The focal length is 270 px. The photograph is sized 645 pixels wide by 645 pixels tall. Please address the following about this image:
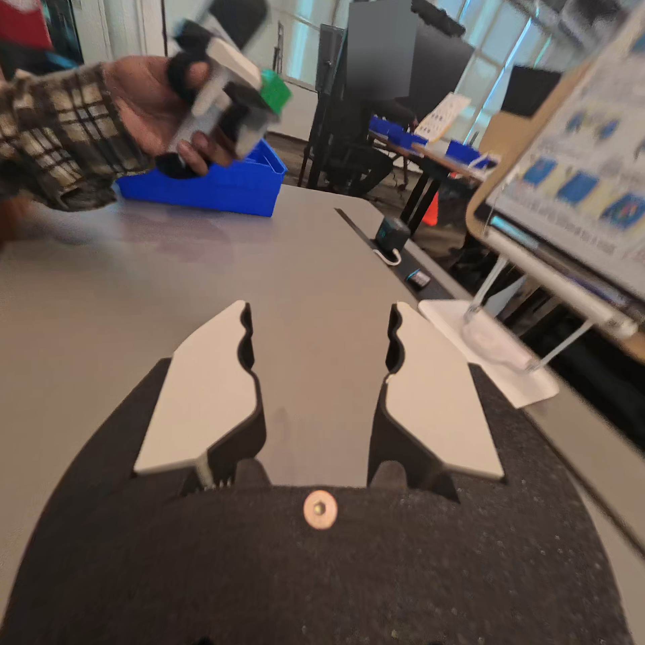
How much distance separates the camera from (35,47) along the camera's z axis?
53.6cm

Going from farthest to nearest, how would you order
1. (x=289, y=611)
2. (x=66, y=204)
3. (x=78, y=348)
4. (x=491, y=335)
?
(x=491, y=335), (x=66, y=204), (x=78, y=348), (x=289, y=611)

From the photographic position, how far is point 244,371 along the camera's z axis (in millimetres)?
84

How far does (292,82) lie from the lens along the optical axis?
4267 mm

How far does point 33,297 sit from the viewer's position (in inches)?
11.04

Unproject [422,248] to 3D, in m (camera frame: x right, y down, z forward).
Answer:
(1.075, -0.793, 2.912)

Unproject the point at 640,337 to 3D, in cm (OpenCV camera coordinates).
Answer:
(33.9, 1.6, 28.8)

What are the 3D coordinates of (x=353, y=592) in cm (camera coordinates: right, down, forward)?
(0.5, 4.0, 4.0)

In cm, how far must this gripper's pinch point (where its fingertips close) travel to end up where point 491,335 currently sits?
47.2

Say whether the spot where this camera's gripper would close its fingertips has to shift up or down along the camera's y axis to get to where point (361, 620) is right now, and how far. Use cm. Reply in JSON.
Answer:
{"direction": "down", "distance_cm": 5.1}

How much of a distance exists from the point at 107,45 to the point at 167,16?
835mm

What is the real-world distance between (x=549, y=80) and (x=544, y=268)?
183.1 cm

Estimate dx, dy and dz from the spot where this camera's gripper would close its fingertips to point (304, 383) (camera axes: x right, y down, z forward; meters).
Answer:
(-0.020, 0.078, 0.164)

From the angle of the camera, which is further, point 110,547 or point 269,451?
point 269,451

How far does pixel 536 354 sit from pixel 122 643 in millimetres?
1391

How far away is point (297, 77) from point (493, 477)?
5.786 meters

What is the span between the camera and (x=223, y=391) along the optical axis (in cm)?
7.7

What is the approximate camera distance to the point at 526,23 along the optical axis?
16.151ft

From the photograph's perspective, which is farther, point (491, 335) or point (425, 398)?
point (491, 335)

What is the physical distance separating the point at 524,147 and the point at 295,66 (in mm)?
5380

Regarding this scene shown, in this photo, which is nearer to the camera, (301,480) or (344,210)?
(301,480)

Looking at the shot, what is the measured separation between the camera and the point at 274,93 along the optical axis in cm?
21.7

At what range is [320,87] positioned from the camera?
180.2 centimetres

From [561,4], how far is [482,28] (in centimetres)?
108.5

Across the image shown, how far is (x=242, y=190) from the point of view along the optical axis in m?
0.519

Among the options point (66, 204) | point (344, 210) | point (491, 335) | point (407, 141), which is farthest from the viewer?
point (407, 141)

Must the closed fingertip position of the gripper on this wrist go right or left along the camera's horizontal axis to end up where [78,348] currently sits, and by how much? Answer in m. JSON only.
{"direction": "left", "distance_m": 0.232}
